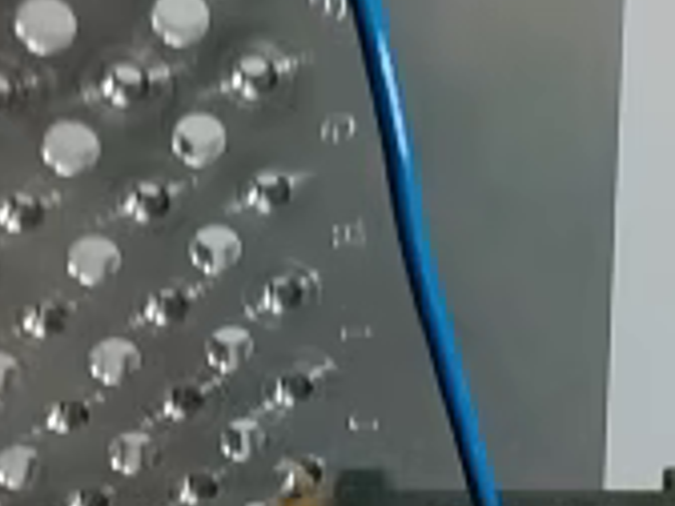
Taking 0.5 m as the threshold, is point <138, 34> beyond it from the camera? No.
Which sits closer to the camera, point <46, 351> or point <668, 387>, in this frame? Point <46, 351>.
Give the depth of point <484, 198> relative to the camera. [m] 0.22 m.
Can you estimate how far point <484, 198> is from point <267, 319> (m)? 0.04 m.
